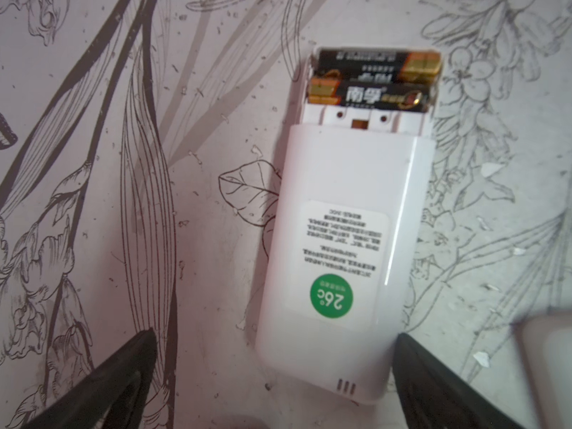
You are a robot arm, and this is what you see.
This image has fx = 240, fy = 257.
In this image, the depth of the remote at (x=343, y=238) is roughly 9.1 cm.
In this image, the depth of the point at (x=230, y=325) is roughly 12.2 cm.
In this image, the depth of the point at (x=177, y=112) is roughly 12.4 cm.
